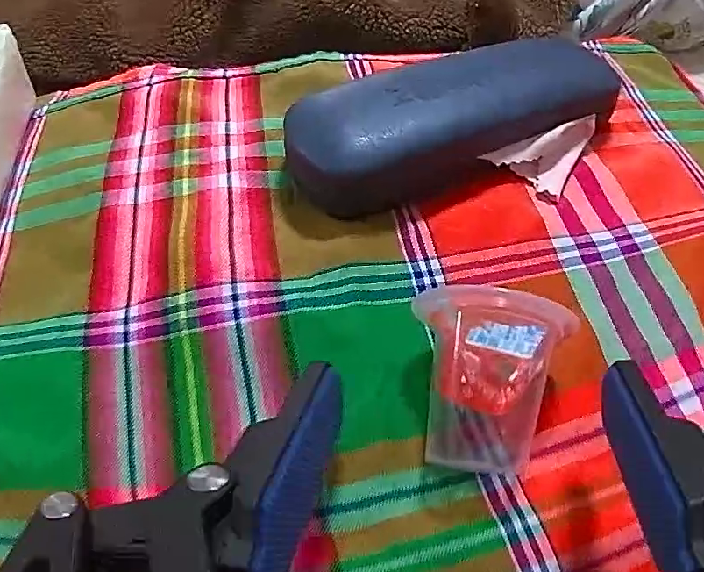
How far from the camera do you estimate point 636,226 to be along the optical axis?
0.179m

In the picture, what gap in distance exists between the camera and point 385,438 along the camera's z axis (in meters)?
0.137

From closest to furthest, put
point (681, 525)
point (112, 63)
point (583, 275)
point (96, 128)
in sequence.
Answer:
point (681, 525)
point (583, 275)
point (96, 128)
point (112, 63)

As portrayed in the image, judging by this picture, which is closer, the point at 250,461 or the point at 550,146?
the point at 250,461

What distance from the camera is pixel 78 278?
0.535 feet

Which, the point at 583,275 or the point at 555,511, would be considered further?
the point at 583,275

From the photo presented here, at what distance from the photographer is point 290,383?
0.145 meters

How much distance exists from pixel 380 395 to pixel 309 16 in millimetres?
263

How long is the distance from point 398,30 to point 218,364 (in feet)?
0.826

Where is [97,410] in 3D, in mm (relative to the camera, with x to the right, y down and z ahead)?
(-73, 36, 139)

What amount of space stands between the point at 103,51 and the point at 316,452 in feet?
0.908

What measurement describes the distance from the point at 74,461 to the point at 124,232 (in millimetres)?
78

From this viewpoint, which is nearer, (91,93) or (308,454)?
(308,454)

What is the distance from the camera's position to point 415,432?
0.138 meters

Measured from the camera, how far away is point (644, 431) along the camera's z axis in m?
0.082

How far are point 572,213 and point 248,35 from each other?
0.781ft

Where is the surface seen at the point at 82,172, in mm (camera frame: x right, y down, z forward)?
(-108, -40, 191)

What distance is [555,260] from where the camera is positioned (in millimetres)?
171

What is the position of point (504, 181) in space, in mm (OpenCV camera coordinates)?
(55, -38, 189)

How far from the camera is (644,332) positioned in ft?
0.503

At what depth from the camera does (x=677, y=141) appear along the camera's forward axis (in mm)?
209

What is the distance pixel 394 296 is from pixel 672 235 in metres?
0.110

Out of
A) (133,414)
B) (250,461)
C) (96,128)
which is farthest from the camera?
(96,128)
